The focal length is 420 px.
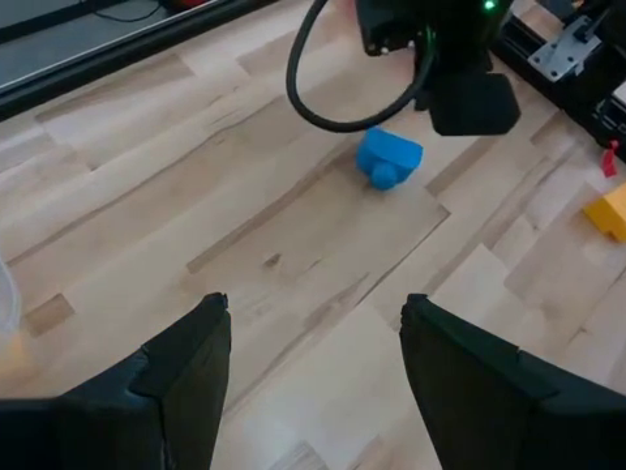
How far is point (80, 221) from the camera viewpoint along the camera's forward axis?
0.368m

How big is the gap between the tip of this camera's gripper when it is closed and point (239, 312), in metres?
0.275

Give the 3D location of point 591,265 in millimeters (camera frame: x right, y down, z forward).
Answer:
(317, 35, 507)

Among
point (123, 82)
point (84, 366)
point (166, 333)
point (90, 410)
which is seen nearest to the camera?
point (90, 410)

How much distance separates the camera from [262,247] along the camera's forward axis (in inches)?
15.97

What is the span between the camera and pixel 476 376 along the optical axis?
7.4cm

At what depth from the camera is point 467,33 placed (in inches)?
12.60

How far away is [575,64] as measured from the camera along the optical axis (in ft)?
2.013

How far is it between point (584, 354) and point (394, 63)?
40.8cm

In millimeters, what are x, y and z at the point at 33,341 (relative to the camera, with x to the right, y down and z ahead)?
(-223, 85, 316)

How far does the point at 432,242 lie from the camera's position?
462mm

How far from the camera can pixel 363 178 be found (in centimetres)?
47.5

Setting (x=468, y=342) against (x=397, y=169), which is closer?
(x=468, y=342)

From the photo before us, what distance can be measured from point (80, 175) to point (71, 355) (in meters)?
0.170

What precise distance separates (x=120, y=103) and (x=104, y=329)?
0.241 metres

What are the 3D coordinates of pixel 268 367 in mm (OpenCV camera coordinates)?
(-39, 113, 358)

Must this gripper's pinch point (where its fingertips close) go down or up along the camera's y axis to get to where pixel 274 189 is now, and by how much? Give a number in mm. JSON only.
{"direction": "up", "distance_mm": 67}

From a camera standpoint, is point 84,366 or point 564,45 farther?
point 564,45

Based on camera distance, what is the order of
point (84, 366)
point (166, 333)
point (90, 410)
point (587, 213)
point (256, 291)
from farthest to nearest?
point (587, 213) > point (256, 291) > point (84, 366) > point (166, 333) > point (90, 410)

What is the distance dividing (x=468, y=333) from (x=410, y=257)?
367 mm

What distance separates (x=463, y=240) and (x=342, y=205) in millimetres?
139

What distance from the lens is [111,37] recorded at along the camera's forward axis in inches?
60.20

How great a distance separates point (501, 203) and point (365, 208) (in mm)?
173

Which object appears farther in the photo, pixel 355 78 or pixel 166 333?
pixel 355 78

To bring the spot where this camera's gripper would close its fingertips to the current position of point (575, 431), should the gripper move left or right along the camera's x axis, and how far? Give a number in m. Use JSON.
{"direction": "right", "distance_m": 0.031}

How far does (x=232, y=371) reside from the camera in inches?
13.74

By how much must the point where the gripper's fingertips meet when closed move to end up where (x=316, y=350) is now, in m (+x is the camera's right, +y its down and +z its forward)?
(0.001, 0.083, 0.266)
